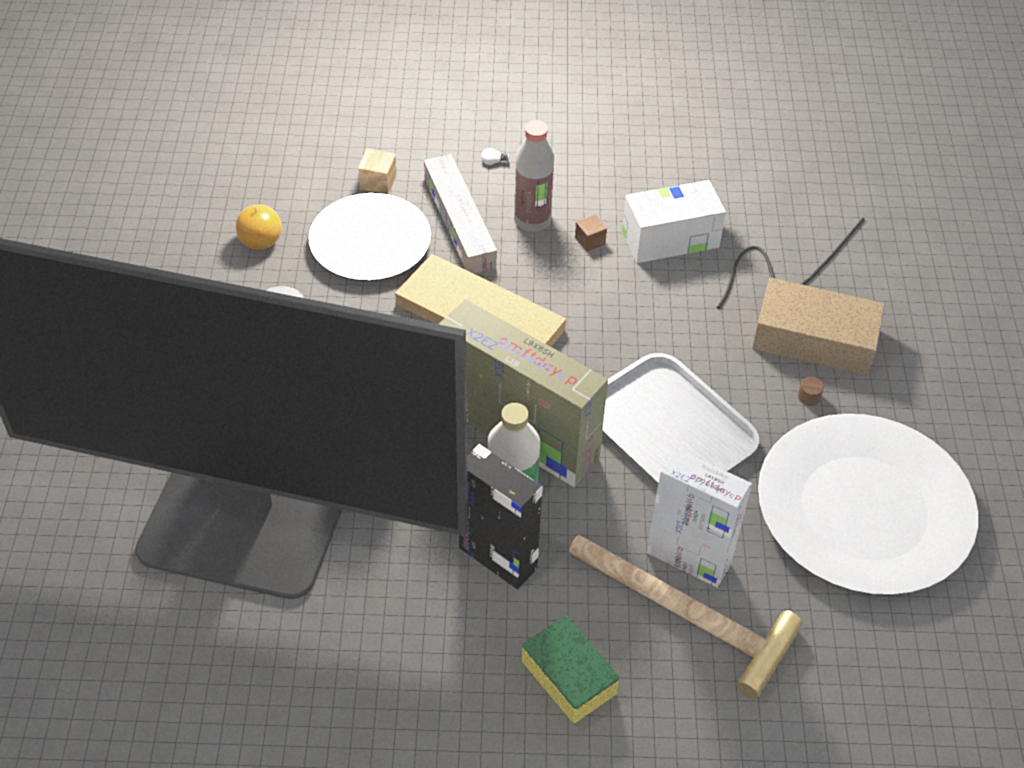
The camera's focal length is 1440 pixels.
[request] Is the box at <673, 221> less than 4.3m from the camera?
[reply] Yes.
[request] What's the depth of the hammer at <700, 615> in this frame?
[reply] 1.64m.
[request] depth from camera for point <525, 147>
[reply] 1.96m.
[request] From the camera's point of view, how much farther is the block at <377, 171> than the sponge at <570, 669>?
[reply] 0.50m.
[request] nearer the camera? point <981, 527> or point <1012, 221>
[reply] Point <981, 527>.
